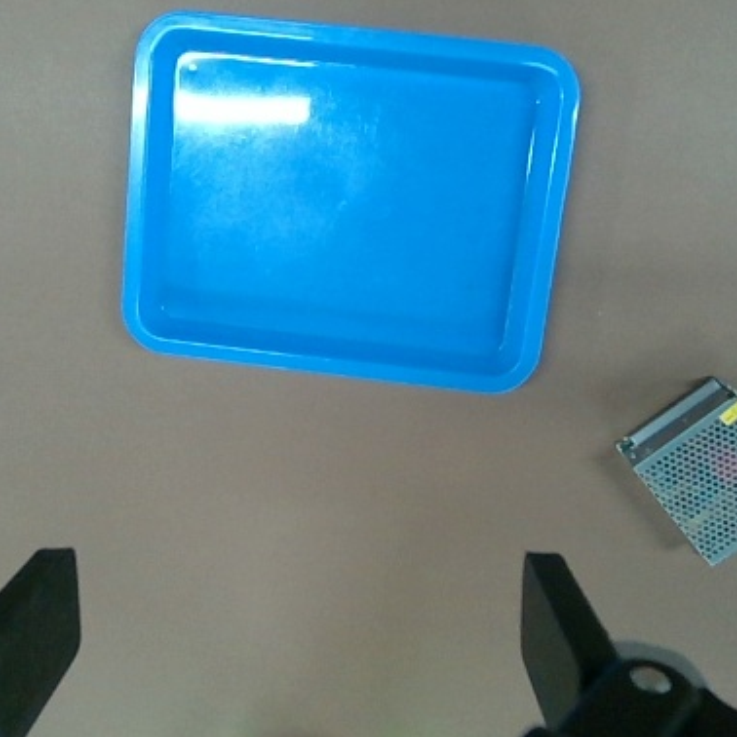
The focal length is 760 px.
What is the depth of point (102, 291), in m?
0.629
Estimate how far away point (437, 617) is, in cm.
66.8
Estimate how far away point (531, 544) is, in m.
0.651
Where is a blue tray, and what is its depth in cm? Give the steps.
Location: (348, 192)
Edges: (131, 174), (559, 225)
Apparent span = sqrt((559 - 131)**2 + (225 - 174)**2) = 431 px
Physical span ~ 33.0 cm
Distance = focal length * physical span / apparent span = 760 * 33.0 / 431 = 58.2 cm
